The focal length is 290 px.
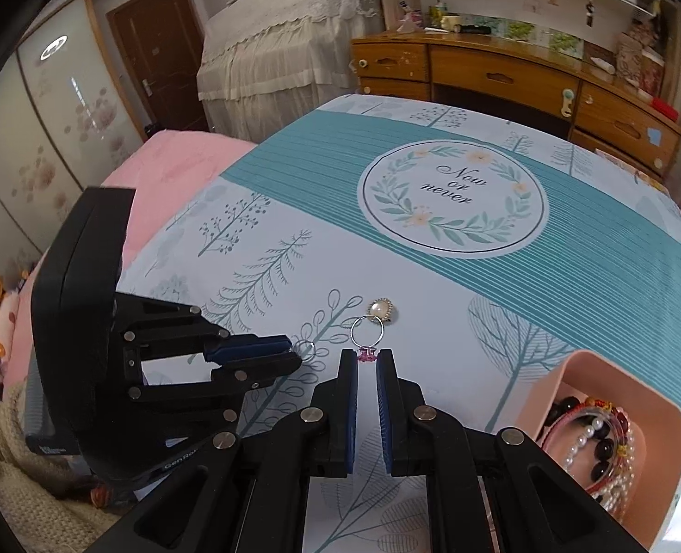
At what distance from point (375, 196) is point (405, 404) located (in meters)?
0.230

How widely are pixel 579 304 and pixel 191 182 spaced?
88.8cm

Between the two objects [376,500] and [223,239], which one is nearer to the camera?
[376,500]

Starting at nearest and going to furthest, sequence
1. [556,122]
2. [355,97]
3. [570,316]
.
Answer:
[570,316] < [355,97] < [556,122]

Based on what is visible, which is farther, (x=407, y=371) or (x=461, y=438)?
(x=407, y=371)

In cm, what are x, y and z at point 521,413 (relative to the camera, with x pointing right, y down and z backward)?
(10.8, 8.2, -13.0)

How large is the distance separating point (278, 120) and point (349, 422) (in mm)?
1588

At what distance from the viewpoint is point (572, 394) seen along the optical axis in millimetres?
120

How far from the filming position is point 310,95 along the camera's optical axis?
1.069 metres

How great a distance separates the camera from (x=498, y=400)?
0.142m

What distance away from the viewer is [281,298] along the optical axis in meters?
0.226

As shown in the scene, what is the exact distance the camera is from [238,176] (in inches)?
14.79

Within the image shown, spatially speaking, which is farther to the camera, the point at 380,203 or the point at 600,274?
the point at 380,203

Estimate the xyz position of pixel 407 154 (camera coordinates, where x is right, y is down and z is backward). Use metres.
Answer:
(0.078, -0.149, -0.315)

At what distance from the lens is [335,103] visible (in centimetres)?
48.3

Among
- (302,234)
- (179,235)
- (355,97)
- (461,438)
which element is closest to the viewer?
(461,438)

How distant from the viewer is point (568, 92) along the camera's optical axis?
0.460 meters

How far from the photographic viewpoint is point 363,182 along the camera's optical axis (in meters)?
0.296

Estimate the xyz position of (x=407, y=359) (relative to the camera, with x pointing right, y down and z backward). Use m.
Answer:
(0.043, 0.054, -0.173)

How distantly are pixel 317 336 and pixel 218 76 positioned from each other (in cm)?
200.7

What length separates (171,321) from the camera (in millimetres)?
153

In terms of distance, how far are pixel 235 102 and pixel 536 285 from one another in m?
1.876

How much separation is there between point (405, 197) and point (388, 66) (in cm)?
90.4
